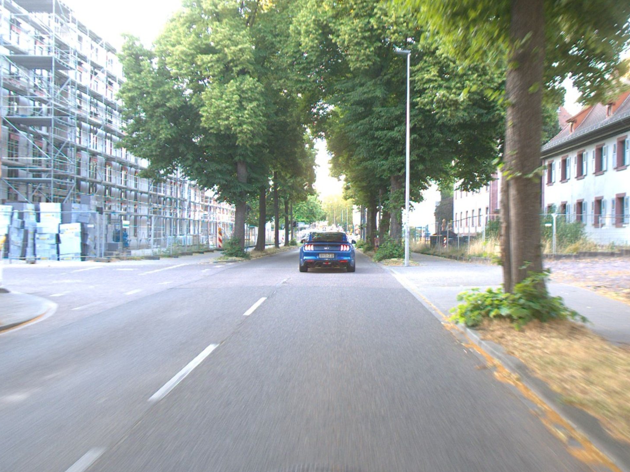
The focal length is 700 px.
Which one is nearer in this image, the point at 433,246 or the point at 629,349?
the point at 629,349

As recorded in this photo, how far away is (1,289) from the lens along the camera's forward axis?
17314 millimetres

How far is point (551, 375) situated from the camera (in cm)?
668

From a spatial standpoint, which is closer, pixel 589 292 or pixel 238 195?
pixel 589 292

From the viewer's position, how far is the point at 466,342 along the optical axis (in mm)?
9179

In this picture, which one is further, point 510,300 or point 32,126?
point 32,126

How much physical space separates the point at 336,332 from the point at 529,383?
12.3 feet

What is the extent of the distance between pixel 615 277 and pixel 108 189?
46.5 meters

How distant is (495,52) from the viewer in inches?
443

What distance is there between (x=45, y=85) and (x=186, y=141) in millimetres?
13104

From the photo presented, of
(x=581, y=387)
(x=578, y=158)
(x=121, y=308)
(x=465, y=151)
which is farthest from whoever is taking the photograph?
(x=578, y=158)

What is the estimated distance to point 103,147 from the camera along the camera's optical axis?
56.1 metres

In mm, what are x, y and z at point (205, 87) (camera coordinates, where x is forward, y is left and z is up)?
(33830, 5186, 6776)

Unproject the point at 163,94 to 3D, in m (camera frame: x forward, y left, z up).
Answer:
(34.76, 7.38, 6.61)

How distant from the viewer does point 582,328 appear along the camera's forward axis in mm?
9116

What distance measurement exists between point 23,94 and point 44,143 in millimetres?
4800

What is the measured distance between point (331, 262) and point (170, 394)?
16.7 meters

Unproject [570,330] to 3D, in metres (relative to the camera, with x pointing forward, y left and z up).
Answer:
(8.95, -3.31, -1.17)

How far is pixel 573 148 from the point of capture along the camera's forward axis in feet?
147

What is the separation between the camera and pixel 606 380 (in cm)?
627

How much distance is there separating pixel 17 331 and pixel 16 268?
1690 centimetres

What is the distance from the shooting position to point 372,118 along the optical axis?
3326 centimetres

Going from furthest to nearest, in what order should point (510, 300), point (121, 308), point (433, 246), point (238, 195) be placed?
point (433, 246), point (238, 195), point (121, 308), point (510, 300)
